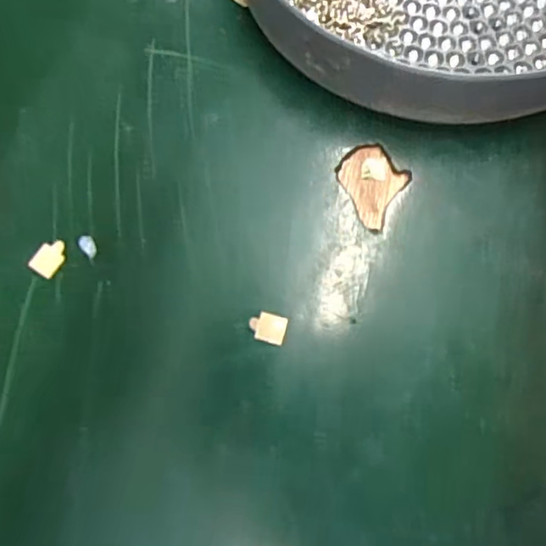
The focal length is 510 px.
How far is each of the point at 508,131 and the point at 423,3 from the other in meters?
0.040

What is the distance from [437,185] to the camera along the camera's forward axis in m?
0.127

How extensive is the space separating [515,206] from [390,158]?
0.106 feet

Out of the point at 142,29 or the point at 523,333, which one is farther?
the point at 142,29

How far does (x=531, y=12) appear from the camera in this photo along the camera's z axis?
133 mm

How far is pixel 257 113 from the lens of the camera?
13.4 cm

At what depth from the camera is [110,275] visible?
120 millimetres

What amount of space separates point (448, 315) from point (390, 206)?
0.030 m

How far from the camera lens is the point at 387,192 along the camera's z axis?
0.419 ft

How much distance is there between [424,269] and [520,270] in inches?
0.87

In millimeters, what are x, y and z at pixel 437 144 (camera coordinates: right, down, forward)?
(42, -33, 130)

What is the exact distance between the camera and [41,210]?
12.3 centimetres

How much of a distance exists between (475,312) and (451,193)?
0.030m

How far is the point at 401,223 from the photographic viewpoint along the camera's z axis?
12.5 centimetres

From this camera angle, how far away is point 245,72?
137mm

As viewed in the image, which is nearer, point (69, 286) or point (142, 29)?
point (69, 286)

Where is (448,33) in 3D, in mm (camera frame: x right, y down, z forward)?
(45, -61, 131)

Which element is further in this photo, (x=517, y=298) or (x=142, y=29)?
(x=142, y=29)

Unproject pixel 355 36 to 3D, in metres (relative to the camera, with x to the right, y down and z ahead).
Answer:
(0.021, -0.060, 0.129)

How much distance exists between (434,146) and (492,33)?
3.3 centimetres

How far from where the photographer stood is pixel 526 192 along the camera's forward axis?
0.411 feet
